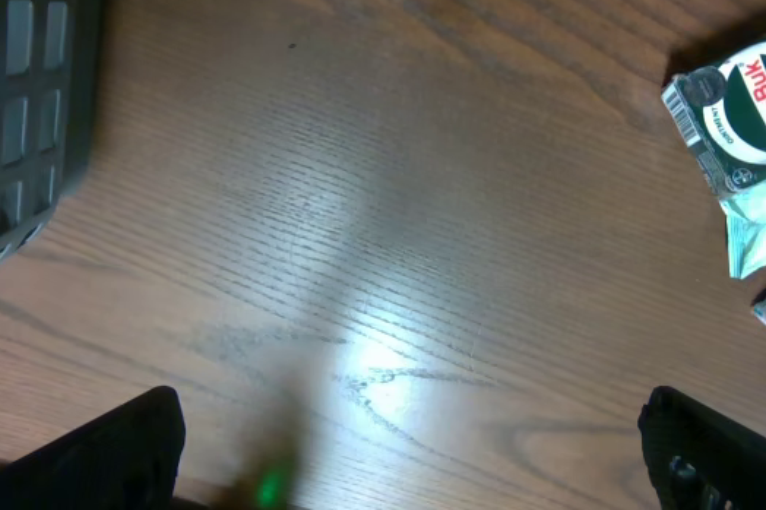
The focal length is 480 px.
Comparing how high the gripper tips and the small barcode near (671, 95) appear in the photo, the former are lower.
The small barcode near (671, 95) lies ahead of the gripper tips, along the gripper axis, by 169 mm.
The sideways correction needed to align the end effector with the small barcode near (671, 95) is 130 mm to the right.
